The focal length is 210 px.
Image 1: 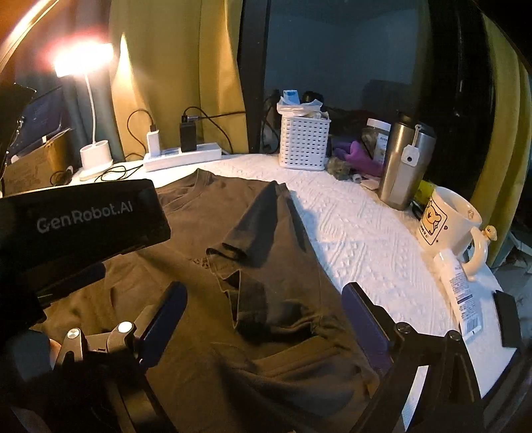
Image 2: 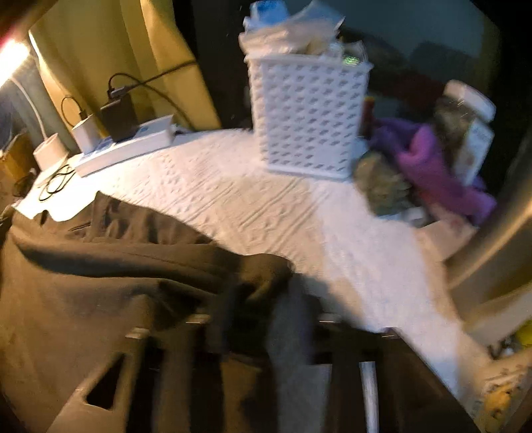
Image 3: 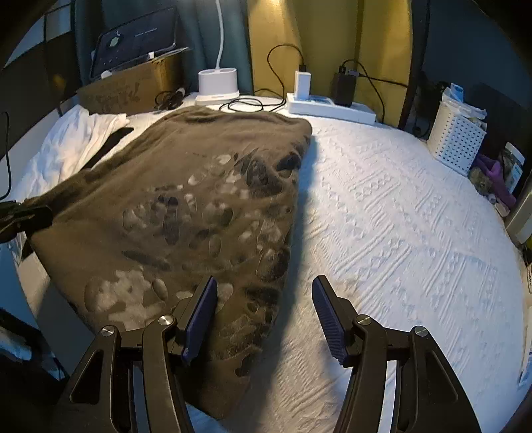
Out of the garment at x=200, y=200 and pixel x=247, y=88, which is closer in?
the garment at x=200, y=200
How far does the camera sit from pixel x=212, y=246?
14.1 centimeters
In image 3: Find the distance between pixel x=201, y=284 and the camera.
10.6 centimeters
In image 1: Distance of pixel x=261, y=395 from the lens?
10.3 centimeters
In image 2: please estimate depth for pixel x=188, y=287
11.0 centimeters
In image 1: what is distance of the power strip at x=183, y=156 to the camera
41.3 centimeters
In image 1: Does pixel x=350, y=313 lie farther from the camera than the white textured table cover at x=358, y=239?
no
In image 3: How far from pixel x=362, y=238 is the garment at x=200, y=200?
14.7 centimeters
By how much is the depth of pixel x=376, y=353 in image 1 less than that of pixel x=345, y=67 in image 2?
4.0 centimeters
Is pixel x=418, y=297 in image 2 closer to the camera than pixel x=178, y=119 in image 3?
yes
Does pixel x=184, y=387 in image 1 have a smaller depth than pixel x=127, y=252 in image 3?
yes
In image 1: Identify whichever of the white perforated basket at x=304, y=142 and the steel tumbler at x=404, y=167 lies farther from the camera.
the white perforated basket
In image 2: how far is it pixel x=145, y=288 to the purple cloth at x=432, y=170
22.9 centimeters
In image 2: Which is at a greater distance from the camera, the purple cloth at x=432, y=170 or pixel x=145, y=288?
the purple cloth at x=432, y=170
